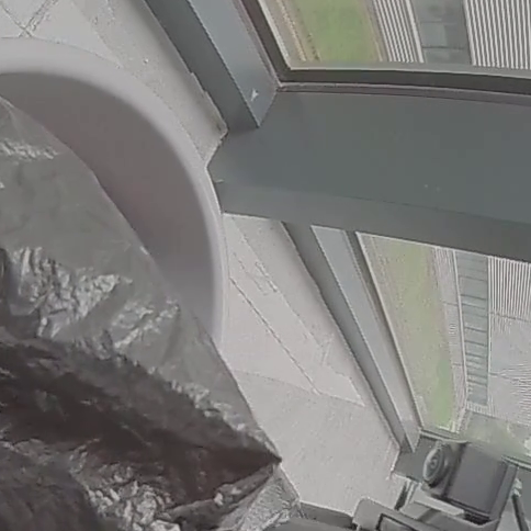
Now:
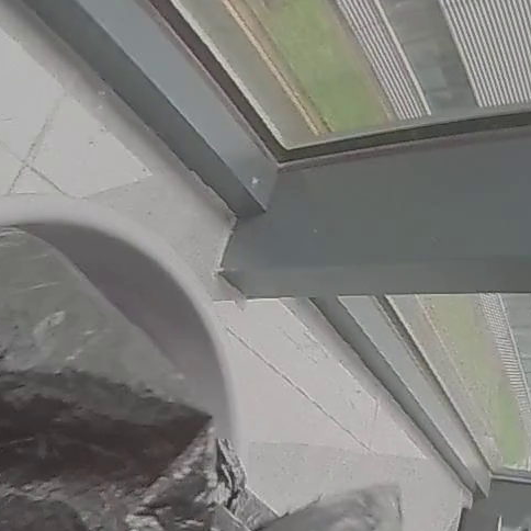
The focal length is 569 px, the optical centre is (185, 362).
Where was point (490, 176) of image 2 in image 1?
[493, 136]
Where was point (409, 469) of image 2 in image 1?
[347, 412]
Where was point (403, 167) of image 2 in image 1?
[407, 110]
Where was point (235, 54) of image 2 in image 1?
out of view
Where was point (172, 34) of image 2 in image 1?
out of view
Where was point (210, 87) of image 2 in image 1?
out of view
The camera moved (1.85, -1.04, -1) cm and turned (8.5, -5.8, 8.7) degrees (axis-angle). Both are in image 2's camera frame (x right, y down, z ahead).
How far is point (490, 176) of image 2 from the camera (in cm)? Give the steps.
In image 1: (493, 136)
Lens distortion: too large to triangulate
Depth ≈ 48.4 cm
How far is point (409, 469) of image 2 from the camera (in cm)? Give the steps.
In image 1: (347, 412)
Lens distortion: too large to triangulate
Depth ≈ 120.6 cm
